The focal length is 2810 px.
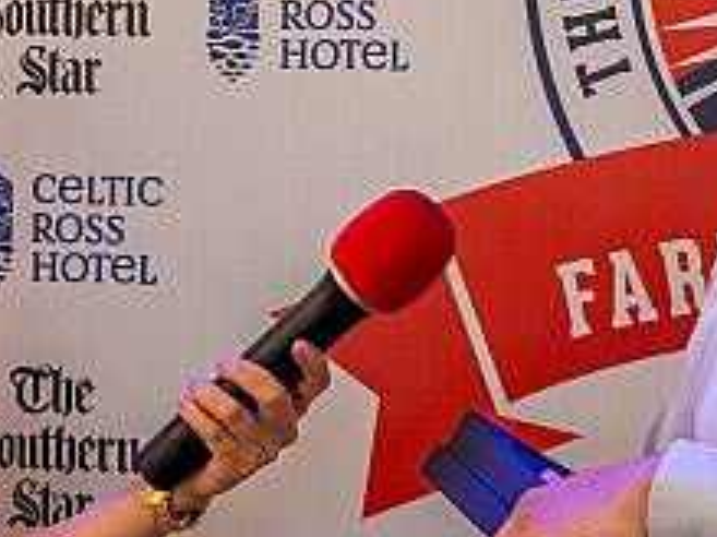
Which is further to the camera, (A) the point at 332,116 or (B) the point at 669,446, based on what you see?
(A) the point at 332,116

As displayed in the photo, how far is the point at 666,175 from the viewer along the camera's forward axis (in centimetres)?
257

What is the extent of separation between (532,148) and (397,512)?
364mm

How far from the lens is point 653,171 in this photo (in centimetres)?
257

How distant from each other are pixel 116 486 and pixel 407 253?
1.97ft

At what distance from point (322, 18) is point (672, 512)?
2.79 ft

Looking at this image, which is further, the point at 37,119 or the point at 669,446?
the point at 37,119

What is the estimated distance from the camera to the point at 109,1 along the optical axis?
2.69 metres

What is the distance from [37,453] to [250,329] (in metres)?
0.25

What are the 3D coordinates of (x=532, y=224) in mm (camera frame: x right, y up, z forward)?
(160, 40, 2592)

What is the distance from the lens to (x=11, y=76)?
2711 millimetres

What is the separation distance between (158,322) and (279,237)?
15cm

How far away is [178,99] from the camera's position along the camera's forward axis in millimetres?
2679

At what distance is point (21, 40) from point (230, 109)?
0.71 feet

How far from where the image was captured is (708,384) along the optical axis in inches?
89.3

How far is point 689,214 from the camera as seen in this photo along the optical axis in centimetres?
256

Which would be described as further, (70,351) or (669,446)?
(70,351)

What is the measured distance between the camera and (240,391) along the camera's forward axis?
7.67 feet

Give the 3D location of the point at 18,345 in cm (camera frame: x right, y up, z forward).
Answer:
(-33, -7, 272)

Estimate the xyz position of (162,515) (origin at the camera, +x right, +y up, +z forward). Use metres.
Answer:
(-0.17, -0.22, 2.45)

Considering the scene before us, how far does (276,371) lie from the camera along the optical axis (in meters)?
2.32
